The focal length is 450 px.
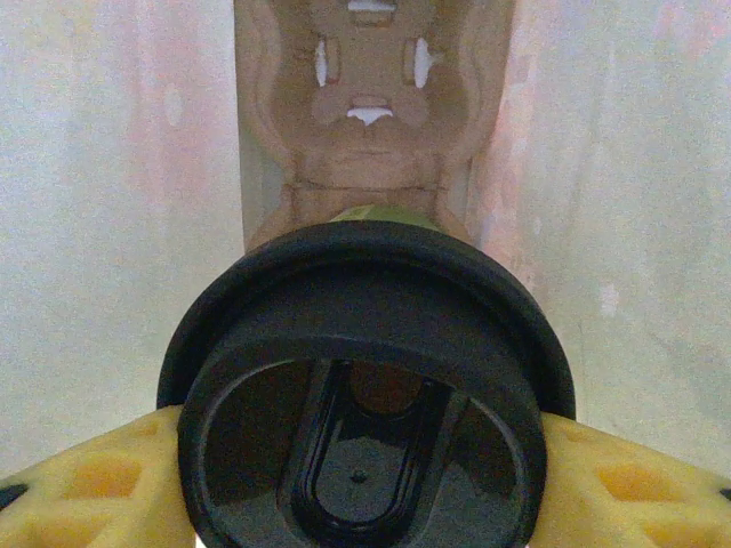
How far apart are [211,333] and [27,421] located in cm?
23.3

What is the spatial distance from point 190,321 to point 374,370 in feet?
0.120

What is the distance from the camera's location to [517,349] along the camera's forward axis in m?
0.088

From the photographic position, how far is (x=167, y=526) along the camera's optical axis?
7.4 cm

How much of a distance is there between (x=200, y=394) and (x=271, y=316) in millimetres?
17

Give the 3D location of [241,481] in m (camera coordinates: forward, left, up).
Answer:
(0.079, 0.023, -0.037)

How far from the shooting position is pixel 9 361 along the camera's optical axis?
0.760 ft

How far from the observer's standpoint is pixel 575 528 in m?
0.073

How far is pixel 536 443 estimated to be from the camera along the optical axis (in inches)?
2.87

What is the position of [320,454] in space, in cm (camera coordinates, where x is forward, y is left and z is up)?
(8.2, 0.9, -3.4)

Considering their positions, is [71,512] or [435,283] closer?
[71,512]

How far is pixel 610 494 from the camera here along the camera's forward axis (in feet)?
0.205

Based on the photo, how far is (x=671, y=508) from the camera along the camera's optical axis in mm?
61

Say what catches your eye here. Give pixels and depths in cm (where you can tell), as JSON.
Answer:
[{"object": "takeout coffee", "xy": [366, 378], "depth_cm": 7.8}, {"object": "paper bag", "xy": [115, 228]}, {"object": "cardboard carrier", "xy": [368, 103]}]

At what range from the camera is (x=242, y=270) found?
0.266 feet

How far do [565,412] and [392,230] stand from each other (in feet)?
0.172

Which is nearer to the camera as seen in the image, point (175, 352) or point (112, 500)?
point (112, 500)
